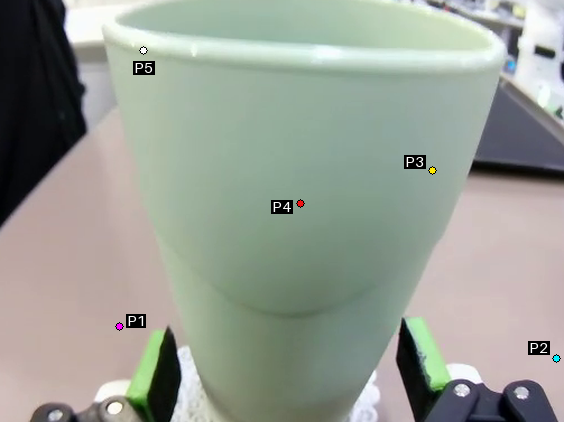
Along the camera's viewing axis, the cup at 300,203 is 6.4 cm out.
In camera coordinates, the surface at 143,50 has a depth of 5.9 cm.
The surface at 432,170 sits 6.6 cm from the camera.
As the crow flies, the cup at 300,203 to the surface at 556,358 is 21.7 cm.
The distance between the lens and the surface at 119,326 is 20.1 cm.
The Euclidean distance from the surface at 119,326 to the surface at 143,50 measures 17.9 cm.
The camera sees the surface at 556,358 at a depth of 18.7 cm.
